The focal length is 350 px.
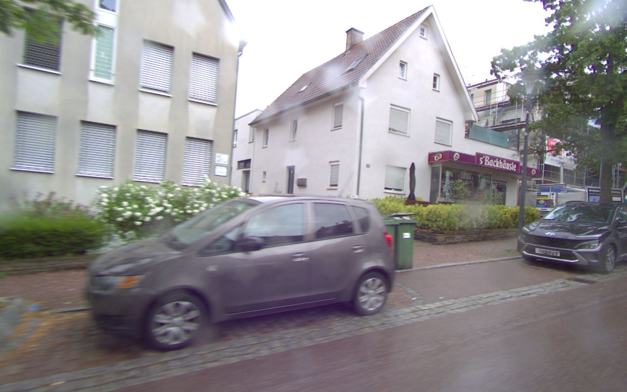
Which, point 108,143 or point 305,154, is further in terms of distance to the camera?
point 305,154

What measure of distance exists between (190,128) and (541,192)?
62.7ft

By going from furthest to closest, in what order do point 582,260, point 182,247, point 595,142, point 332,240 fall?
1. point 595,142
2. point 582,260
3. point 332,240
4. point 182,247

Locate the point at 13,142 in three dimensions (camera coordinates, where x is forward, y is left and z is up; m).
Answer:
(9.58, 8.29, 1.41)

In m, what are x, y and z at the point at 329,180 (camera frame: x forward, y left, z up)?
(16.74, -0.72, 0.69)

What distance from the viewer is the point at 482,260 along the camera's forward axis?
8736 mm

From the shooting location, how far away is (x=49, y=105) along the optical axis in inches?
388

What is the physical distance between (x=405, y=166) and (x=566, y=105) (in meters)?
6.81

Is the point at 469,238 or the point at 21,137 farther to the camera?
the point at 469,238

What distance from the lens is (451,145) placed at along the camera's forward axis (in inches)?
742

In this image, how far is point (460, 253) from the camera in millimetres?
9423

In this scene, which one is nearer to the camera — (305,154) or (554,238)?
(554,238)

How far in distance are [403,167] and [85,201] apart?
42.7ft

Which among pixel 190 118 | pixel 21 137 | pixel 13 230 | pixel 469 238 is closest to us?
pixel 13 230

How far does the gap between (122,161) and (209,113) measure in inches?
125

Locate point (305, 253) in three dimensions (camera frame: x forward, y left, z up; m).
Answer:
(4.26, 0.10, -0.67)

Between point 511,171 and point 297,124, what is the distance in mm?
12325

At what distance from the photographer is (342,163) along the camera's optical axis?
52.2 feet

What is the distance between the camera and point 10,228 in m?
6.23

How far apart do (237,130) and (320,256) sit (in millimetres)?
24024

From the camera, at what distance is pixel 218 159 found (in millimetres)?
12366

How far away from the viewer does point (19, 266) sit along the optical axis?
6057mm

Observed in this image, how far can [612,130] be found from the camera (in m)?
13.1
